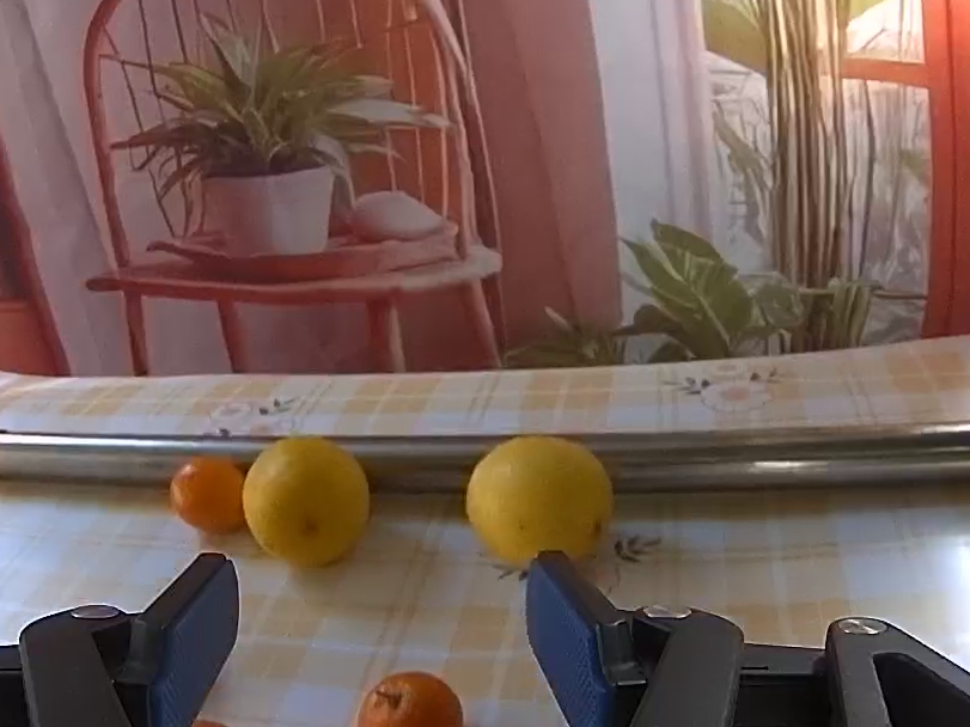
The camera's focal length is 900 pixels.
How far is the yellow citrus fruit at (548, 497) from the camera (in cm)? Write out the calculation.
True size ~ 5.8 cm
Edge pixels: (467, 509), (611, 488)
Apparent size = sqrt((611 - 467)**2 + (509 - 488)**2) = 146 px
Distance from the camera = focal length * true size / apparent size = 900 * 5.8 / 146 = 35.8 cm
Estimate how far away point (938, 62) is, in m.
0.587
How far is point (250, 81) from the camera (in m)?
0.804
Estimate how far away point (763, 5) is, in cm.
62.4
